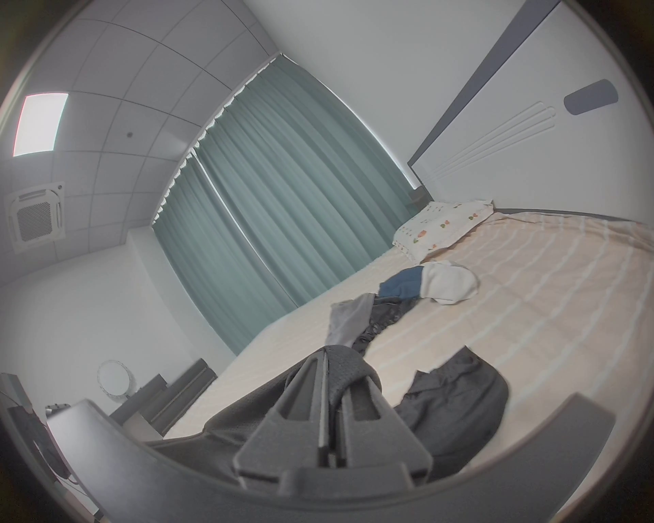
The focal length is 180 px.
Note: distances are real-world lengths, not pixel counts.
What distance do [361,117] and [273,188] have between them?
1.096 metres

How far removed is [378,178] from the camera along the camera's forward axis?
149.7cm

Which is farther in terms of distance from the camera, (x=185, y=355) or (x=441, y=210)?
(x=185, y=355)

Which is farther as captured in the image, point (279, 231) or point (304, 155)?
point (279, 231)

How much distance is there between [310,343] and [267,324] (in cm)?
161.5

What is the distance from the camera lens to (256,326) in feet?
7.246

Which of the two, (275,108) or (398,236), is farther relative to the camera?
(275,108)

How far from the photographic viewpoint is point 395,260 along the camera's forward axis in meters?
1.000

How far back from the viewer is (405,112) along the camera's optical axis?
695 mm

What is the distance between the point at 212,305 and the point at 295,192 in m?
2.040

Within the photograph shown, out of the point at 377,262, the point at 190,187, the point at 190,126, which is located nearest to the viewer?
the point at 377,262

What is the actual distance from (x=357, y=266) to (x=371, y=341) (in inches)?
49.38

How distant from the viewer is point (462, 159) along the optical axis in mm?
556

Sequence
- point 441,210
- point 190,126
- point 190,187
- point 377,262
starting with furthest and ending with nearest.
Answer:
point 190,187
point 190,126
point 377,262
point 441,210

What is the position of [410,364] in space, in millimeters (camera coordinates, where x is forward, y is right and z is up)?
(331, 185, -224)

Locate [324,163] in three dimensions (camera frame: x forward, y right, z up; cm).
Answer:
(154.7, -1.5, 92.8)

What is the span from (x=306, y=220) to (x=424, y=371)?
1.610 meters

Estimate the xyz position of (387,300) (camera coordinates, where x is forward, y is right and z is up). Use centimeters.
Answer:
(52.7, 18.9, -12.0)

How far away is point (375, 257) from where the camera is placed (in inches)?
65.78

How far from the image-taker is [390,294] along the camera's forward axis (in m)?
0.546

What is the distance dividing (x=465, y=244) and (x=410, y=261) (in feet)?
0.933

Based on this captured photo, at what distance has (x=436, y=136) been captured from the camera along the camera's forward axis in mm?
612

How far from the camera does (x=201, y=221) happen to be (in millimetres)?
1996
